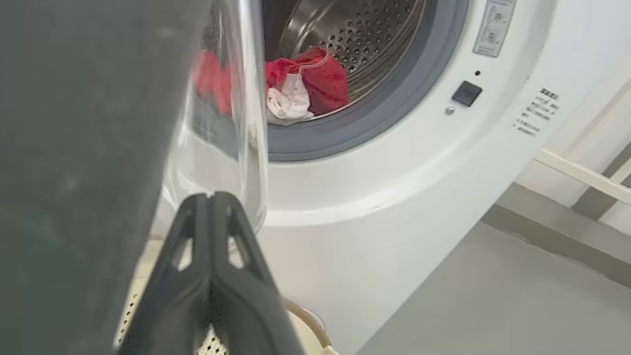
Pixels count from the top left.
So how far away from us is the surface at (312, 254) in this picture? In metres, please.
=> 0.576 m
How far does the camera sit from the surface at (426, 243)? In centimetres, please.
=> 57.1 cm
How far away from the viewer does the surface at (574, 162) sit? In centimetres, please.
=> 152.3 cm
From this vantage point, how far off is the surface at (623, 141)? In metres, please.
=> 1.508 m
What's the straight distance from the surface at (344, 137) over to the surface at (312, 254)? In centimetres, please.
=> 15.0 cm
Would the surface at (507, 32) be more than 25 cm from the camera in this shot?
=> Yes
